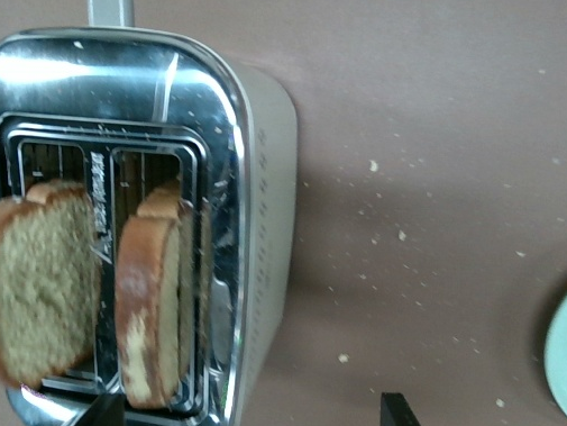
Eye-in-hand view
From the viewpoint of this photo, the spot at pixel [63, 357] is 24 cm away.
Along the optical axis, the spot at pixel [426, 402] lies beyond the spot at pixel [211, 107] by 21 cm.
The picture puts the spot at pixel [362, 65] at a depth of 36 cm.
The camera is separated from the spot at pixel [399, 70] by 36 cm.
Measured from the camera, the spot at pixel [479, 387] is 40 cm away.
The camera is separated from the spot at pixel [398, 287] by 39 cm.
The real-world distance between the spot at pixel [399, 70] and the spot at pixel [63, 357] is approximately 31 cm.
